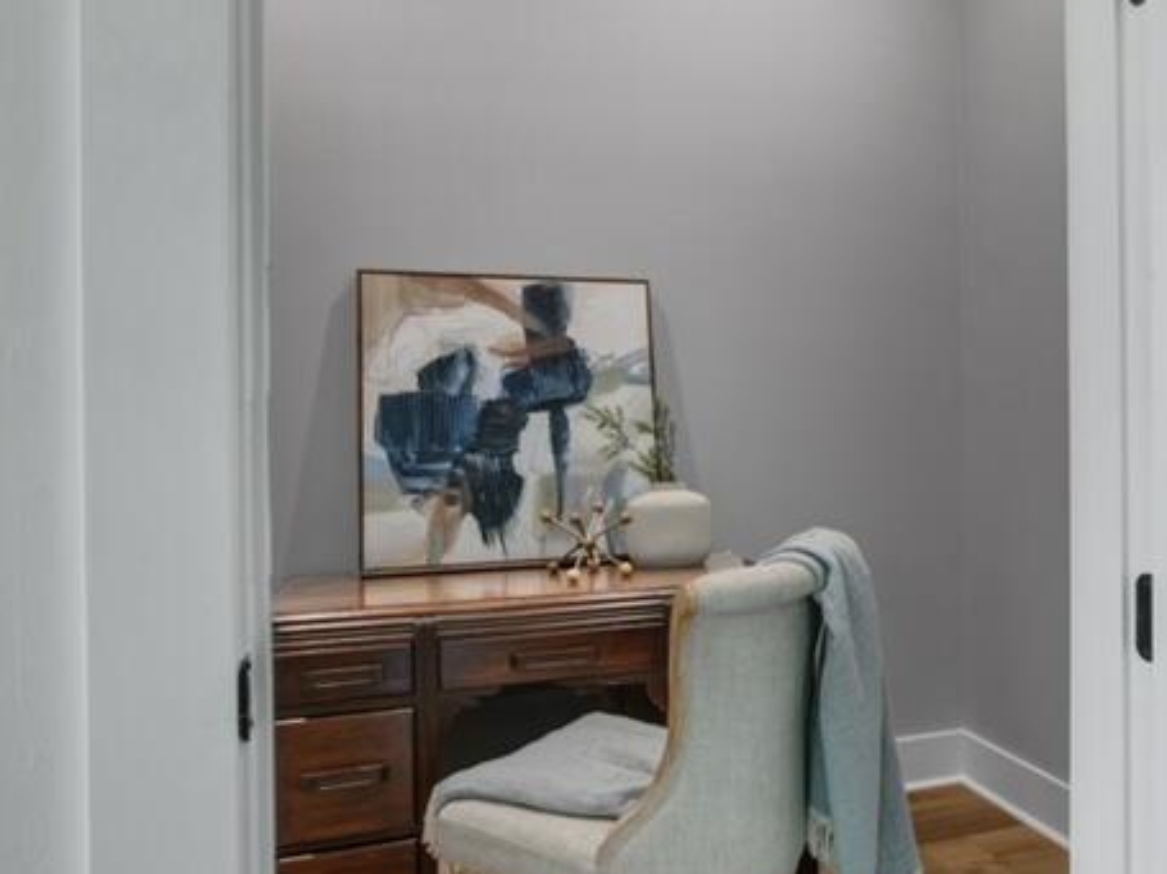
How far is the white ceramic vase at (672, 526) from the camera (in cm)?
239.1
